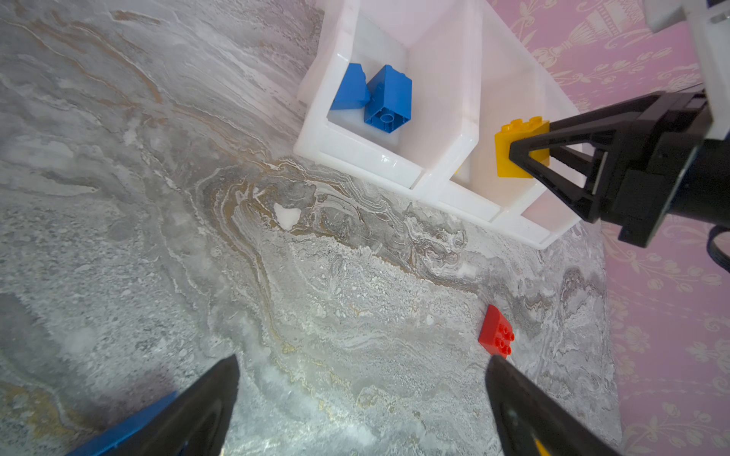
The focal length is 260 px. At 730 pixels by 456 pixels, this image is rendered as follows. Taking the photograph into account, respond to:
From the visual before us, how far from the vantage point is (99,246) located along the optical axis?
0.140 metres

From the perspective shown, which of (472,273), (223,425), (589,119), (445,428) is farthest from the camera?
(472,273)

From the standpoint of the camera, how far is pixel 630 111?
176mm

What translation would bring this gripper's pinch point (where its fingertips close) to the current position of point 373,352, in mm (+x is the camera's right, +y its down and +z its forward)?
(11, 56, 134)

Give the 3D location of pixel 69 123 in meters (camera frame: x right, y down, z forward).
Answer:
(-0.159, -0.051, 0.139)

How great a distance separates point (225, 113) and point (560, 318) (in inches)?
21.55

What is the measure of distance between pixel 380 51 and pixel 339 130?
0.474 feet

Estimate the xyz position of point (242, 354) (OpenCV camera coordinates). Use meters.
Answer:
(-0.081, 0.083, 0.172)

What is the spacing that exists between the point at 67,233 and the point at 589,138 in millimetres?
313

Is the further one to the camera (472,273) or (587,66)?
(587,66)

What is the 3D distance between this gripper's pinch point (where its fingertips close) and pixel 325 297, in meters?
0.119

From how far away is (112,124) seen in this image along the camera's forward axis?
14.9 cm

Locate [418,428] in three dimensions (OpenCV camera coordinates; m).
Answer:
(0.054, 0.184, 0.246)

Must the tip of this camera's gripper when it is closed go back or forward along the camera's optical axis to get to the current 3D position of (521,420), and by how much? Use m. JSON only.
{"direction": "back", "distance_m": 0.019}

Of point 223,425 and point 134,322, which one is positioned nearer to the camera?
point 223,425

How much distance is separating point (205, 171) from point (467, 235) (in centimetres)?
28.1

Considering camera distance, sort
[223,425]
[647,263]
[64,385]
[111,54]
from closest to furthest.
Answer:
[223,425]
[64,385]
[111,54]
[647,263]

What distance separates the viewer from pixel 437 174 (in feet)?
0.722

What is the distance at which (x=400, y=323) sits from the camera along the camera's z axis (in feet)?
0.814

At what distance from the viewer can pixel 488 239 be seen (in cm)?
34.3

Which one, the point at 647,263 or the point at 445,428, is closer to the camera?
the point at 445,428

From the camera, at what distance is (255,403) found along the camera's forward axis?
0.173 m

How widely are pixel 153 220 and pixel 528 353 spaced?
0.458 meters

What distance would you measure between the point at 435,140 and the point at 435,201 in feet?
0.169

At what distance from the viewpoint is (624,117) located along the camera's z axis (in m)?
0.168

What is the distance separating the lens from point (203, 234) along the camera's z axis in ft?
0.549

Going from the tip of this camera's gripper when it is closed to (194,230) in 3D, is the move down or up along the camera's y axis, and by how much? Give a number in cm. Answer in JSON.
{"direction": "up", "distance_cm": 4.7}
